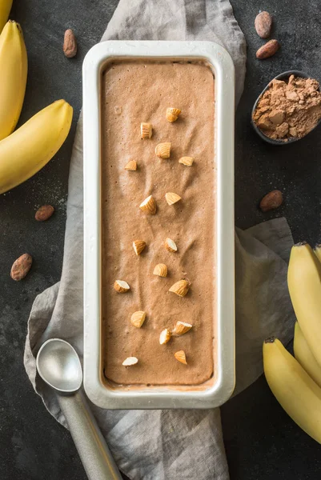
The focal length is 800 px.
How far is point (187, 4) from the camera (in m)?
0.706
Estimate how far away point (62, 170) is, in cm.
73.4
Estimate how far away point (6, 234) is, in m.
0.736
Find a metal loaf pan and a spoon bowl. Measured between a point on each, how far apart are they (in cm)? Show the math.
Metal loaf pan: at (224, 230), depth: about 63.3 cm
Spoon bowl: at (59, 366), depth: about 70.3 cm
Gap across the image: about 18.2 cm
Depth gap = 70.3 - 63.3 = 7.0 cm
Straight-line distance = sqrt(gap across the image^2 + depth gap^2) = sqrt(18.2^2 + 7.0^2) = 19.5 cm
